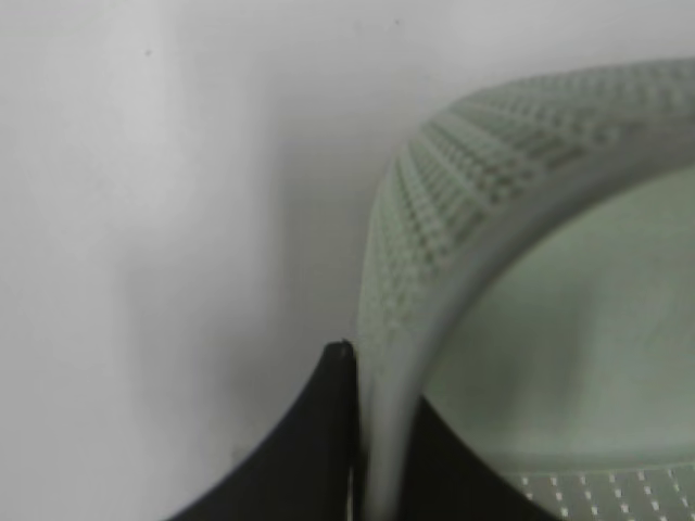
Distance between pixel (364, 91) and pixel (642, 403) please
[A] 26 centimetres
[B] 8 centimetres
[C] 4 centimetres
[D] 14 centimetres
[D]

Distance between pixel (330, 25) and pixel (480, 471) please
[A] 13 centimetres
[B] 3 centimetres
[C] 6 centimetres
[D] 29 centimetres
[A]

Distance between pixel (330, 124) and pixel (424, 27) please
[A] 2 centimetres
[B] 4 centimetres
[B]

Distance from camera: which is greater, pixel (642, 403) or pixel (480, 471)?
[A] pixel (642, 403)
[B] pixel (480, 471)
[A]

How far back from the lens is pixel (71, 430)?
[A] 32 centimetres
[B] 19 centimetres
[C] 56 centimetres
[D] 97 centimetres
[B]

